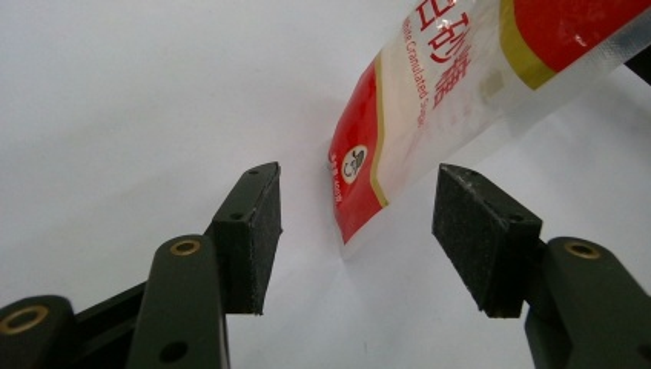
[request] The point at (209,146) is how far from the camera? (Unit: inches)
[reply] 7.9 inches
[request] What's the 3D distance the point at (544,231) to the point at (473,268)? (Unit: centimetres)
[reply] 23.2 centimetres
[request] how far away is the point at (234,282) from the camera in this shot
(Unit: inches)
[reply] 3.1 inches
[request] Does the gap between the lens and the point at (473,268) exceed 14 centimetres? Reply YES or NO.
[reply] NO
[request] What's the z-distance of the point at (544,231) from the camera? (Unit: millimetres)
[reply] 269 millimetres
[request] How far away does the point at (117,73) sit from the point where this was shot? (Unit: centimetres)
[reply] 20.5 centimetres
